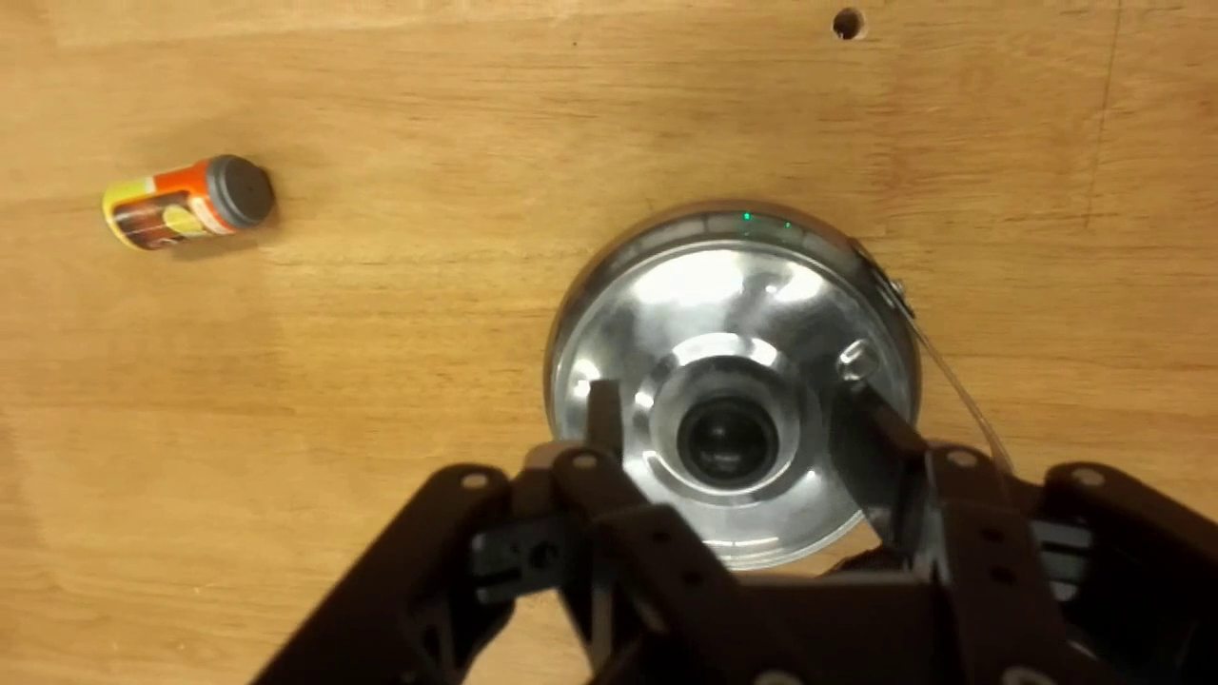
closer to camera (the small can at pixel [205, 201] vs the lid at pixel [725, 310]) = The lid.
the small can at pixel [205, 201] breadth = 2.6cm.
